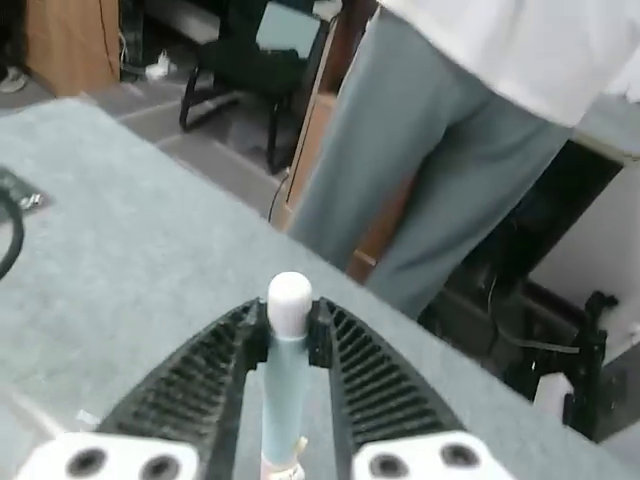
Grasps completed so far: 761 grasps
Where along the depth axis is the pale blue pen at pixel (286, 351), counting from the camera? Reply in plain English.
About 0.133 metres from the camera.
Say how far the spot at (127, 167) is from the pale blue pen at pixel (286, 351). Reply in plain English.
About 0.547 metres, straight-line.
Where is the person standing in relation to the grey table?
The person is standing next to the far edge of the table.
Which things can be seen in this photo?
A black and white gripper, a pale blue pen-like object, a grey tabletop, a person in grey trousers and a dark chair are in view.
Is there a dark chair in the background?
Yes, there is.
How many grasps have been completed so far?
761 grasps
